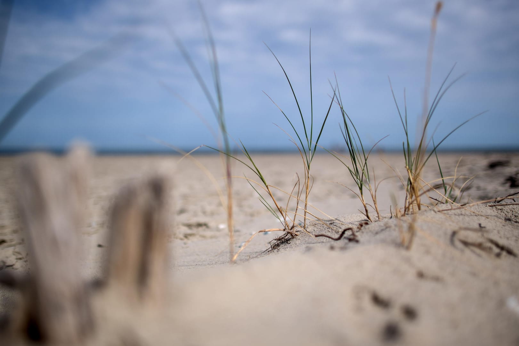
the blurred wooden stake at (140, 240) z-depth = 33.6 centimetres
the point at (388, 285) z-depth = 40.3 centimetres
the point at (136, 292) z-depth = 34.1 centimetres
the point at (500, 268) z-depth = 43.9 centimetres
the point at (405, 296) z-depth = 38.8 centimetres
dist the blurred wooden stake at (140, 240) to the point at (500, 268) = 44.1 centimetres
